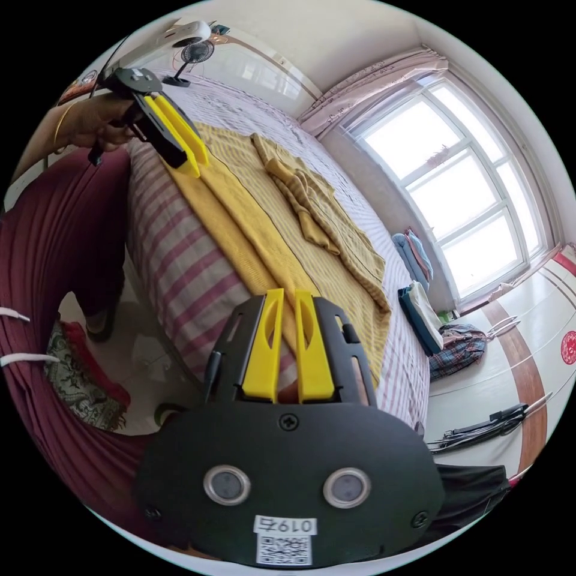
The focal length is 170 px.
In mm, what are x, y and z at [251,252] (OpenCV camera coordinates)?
(-50, -52, 209)

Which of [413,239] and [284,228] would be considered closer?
[284,228]

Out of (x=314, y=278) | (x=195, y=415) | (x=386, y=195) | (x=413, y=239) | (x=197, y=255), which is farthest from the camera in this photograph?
(x=386, y=195)

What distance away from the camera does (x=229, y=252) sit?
0.630 feet

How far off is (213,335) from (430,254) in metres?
2.467

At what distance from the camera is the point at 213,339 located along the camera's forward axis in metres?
0.202

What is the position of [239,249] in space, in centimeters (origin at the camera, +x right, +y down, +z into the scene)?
(-6.4, -5.4, 20.1)

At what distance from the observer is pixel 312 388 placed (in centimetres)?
6.0

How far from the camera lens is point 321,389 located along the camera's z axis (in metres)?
0.060

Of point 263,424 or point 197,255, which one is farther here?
point 197,255

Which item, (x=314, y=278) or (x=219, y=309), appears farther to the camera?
(x=314, y=278)

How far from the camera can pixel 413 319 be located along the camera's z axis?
2.285 feet

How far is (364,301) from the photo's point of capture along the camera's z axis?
41.3 centimetres

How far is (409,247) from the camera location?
1.417 m

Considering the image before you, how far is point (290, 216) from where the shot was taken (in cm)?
35.0

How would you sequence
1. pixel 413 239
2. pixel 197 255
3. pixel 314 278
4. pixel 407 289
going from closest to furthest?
pixel 197 255 < pixel 314 278 < pixel 407 289 < pixel 413 239

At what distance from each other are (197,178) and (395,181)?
243.6 centimetres

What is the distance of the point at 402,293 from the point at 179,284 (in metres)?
0.913

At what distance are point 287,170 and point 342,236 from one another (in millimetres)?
241

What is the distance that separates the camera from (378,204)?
179.4 cm

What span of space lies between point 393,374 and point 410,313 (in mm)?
471

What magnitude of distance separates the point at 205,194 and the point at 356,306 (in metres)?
0.359

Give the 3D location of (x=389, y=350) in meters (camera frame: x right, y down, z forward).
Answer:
(0.274, 0.161, 0.406)
